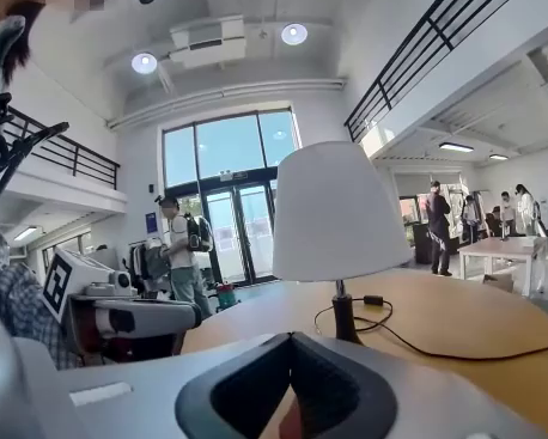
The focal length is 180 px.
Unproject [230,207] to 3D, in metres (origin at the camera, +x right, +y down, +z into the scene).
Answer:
(-1.005, -0.284, 4.189)

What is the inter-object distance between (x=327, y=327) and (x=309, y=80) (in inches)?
200.43

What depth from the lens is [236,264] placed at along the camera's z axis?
13.159 feet

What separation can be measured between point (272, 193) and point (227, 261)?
1863mm

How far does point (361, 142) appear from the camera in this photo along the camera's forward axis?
11.260 ft

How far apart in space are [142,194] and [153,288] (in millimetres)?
2155

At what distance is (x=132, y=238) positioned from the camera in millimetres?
3695

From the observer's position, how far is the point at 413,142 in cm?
282.9

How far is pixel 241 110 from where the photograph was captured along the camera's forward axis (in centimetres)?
437.8

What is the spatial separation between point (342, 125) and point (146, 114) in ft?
15.959

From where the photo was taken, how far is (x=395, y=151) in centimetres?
331.3

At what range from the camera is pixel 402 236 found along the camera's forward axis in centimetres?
19.9

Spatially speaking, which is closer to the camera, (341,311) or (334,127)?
(341,311)

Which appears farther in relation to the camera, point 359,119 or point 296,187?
point 359,119

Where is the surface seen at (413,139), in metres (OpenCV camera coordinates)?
(2.470, -1.564, 2.672)

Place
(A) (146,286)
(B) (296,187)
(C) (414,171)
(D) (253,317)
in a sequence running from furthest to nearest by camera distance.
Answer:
1. (C) (414,171)
2. (A) (146,286)
3. (D) (253,317)
4. (B) (296,187)

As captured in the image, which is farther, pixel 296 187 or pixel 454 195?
pixel 454 195

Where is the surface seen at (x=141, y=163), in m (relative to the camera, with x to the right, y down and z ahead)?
(-3.222, -1.443, 3.974)

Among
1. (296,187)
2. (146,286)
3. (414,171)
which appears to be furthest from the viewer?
(414,171)

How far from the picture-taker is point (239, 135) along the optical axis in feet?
14.418

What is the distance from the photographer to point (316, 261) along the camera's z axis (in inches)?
7.55

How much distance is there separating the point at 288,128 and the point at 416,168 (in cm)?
352.9

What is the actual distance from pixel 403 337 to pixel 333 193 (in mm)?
326
